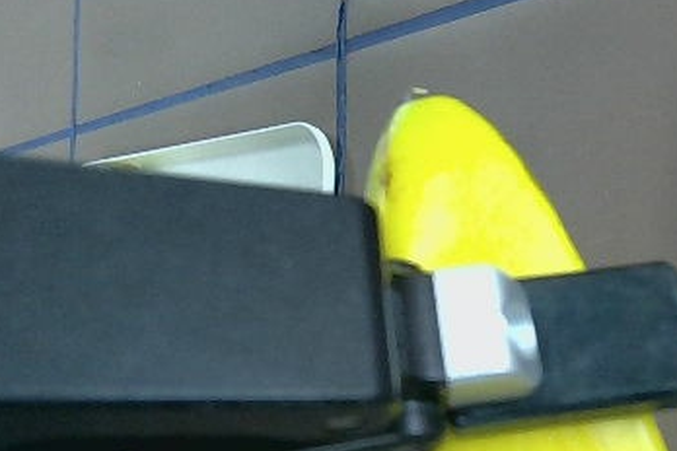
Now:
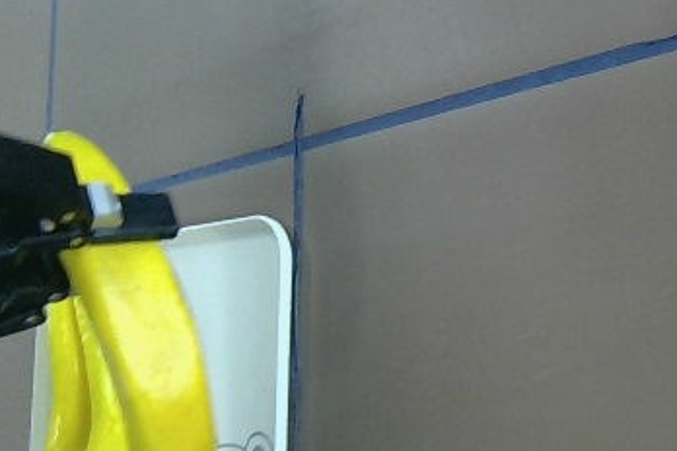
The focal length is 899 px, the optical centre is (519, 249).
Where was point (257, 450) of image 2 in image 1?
hidden
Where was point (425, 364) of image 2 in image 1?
hidden
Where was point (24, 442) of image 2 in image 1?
hidden
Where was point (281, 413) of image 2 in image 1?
hidden
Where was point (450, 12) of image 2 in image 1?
out of view
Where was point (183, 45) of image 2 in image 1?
out of view
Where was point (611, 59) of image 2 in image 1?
out of view
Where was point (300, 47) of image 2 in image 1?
out of view
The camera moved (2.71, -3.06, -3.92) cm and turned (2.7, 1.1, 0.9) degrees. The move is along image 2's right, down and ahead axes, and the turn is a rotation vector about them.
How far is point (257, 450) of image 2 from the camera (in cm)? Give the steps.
Match in image 1: hidden, so can't triangulate
Estimated depth ≈ 65.0 cm
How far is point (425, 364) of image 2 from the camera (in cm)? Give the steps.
Match in image 1: hidden, so can't triangulate
Estimated depth ≈ 55.6 cm
